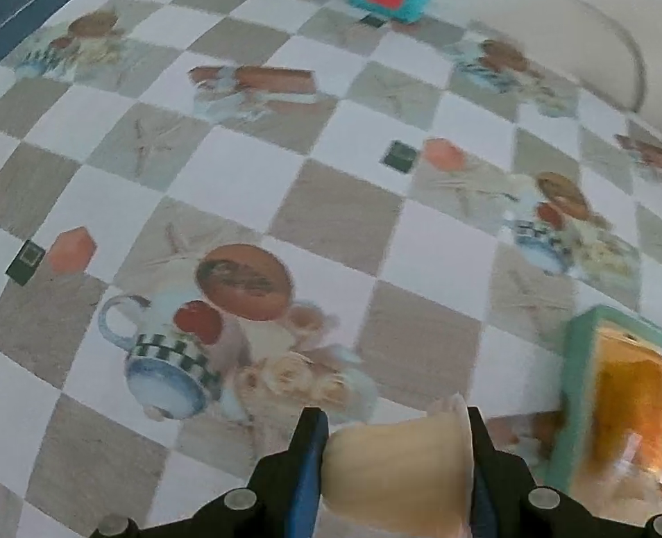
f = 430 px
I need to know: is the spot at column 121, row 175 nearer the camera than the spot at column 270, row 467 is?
no
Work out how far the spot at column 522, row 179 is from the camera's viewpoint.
Close to 29.0 cm.
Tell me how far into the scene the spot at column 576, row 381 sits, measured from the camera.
Estimated at 20.9 cm.
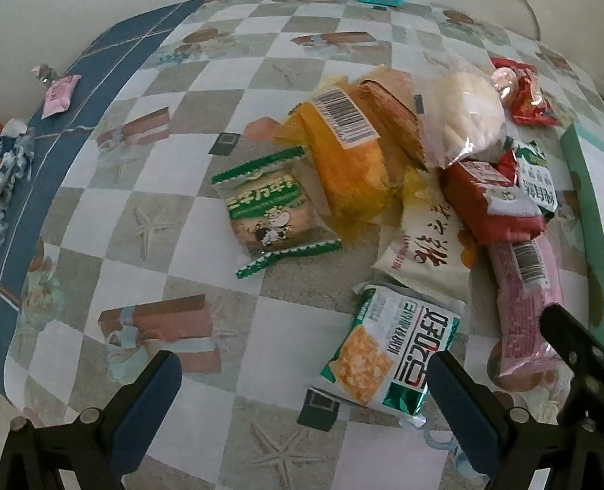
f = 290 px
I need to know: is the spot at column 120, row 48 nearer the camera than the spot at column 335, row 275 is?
no
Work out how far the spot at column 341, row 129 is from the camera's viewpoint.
Close to 15.9 cm.
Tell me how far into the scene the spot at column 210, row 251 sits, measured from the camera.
Estimated at 18.7 cm.
